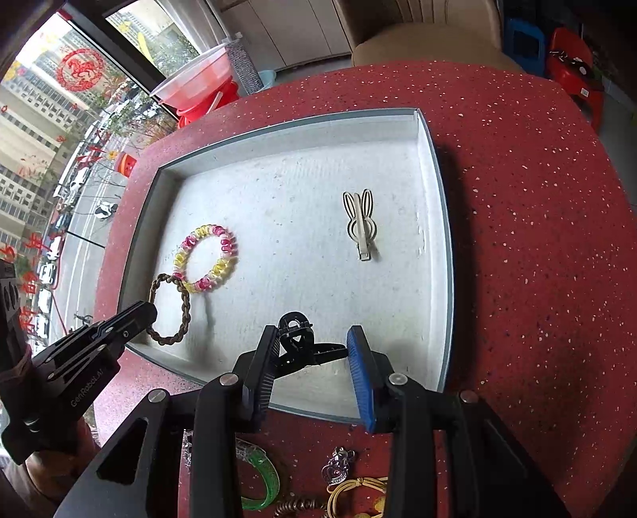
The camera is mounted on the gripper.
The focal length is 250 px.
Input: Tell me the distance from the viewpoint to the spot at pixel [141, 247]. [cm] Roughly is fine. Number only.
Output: 23
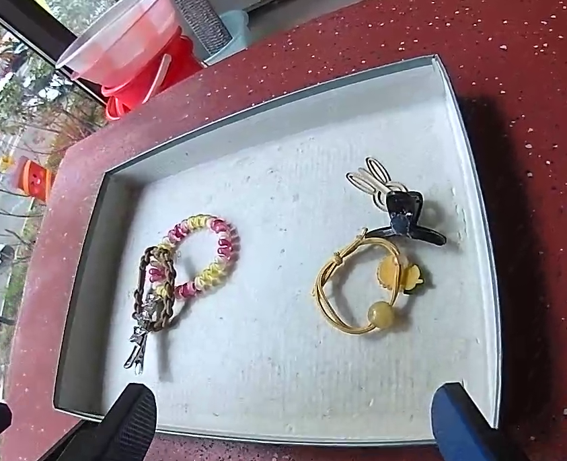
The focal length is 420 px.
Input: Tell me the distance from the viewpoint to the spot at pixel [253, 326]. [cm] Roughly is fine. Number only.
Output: 24
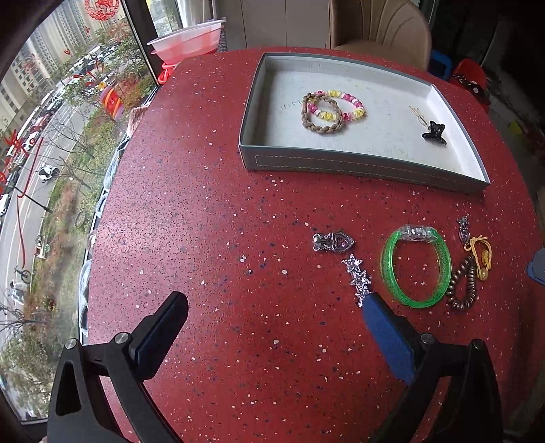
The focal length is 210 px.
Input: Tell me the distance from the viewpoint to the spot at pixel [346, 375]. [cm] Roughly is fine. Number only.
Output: 13
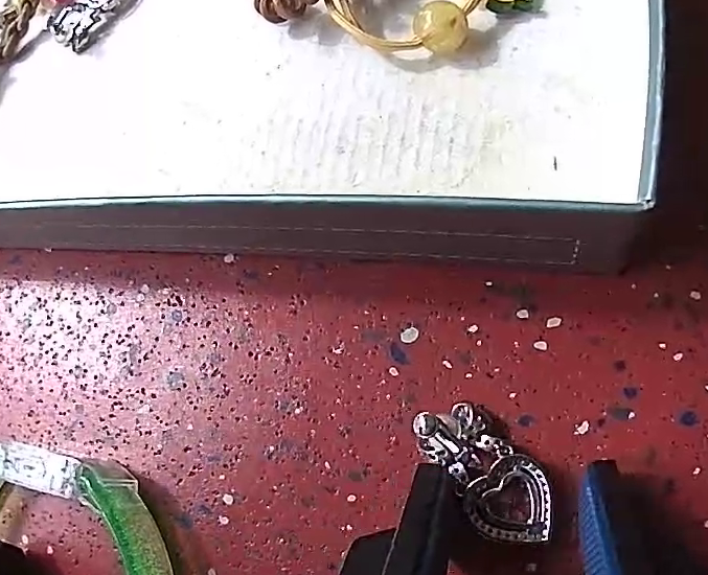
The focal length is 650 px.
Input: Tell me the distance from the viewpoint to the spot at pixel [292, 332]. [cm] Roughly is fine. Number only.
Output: 15
